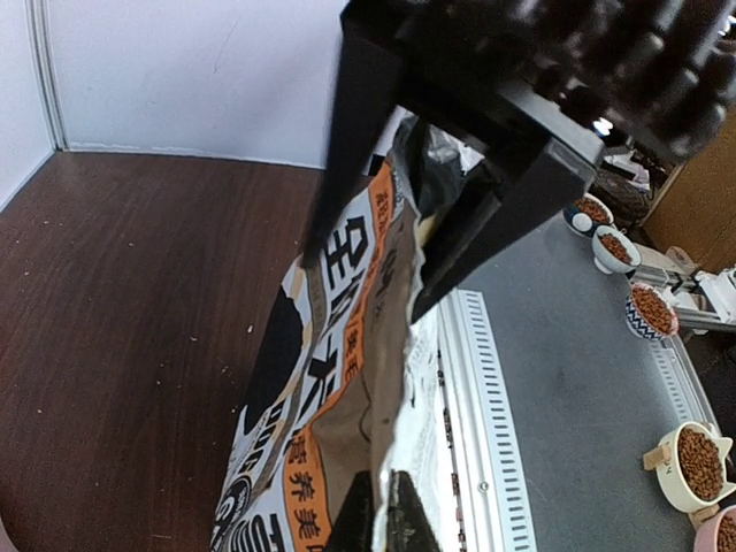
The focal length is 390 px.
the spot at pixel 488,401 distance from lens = 17.2 inches.
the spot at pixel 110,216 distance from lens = 19.7 inches.
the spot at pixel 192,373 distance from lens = 15.0 inches.
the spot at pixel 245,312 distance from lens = 17.7 inches.
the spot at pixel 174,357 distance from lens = 15.3 inches.
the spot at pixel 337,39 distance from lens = 22.1 inches.
